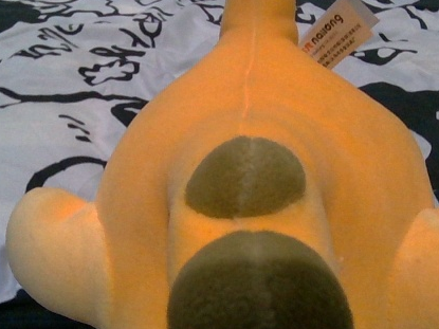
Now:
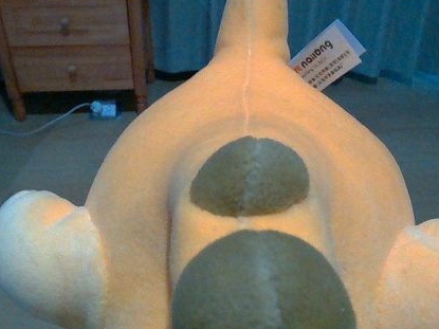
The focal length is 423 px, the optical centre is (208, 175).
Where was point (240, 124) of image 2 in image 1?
moved
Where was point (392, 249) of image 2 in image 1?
moved
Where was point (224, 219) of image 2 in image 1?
moved
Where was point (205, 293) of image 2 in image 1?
on the gripper
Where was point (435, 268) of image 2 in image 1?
moved
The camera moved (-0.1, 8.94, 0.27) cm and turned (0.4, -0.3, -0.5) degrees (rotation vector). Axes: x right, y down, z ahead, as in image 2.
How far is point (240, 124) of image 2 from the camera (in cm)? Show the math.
Match in image 1: it moved, so can't triangulate
Depth ≈ 11.2 cm
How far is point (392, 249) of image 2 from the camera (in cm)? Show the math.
Match in image 1: it moved, so can't triangulate
Depth ≈ 12.0 cm
